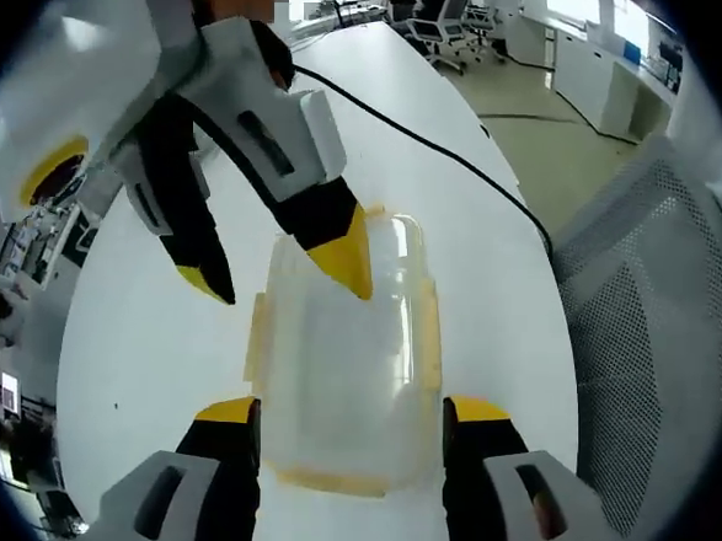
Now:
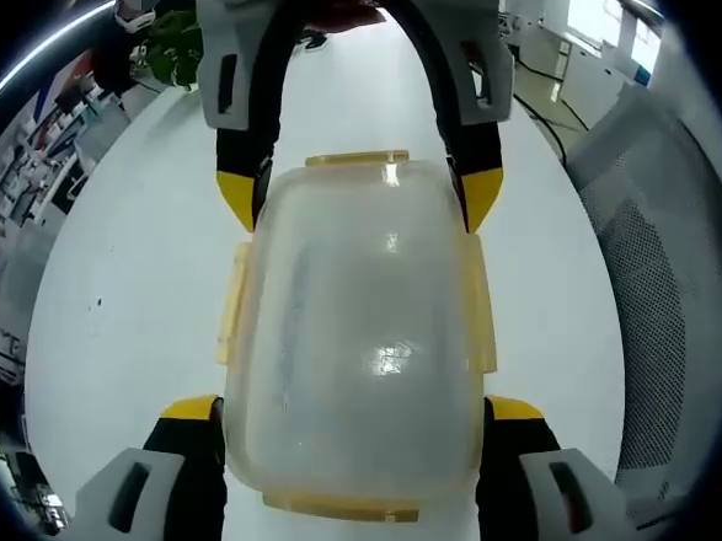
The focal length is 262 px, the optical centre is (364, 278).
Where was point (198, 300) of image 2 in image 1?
hidden
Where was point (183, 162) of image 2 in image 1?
[161, 273]
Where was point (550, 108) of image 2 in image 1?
[545, 102]
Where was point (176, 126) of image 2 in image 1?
hidden
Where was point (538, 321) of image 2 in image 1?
hidden
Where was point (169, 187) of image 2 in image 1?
[152, 302]
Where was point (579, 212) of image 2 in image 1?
[553, 329]
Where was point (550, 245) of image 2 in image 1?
[499, 392]
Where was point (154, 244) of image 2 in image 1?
[151, 365]
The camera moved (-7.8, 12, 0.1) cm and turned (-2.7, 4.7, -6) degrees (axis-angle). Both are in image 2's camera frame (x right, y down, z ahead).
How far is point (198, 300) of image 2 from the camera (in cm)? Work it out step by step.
Same point in image 1: hidden, so can't triangulate
Depth ≈ 19.7 cm
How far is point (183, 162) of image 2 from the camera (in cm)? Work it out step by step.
Same point in image 1: (161, 273)
Lens distortion: too large to triangulate
Depth ≈ 30.3 cm
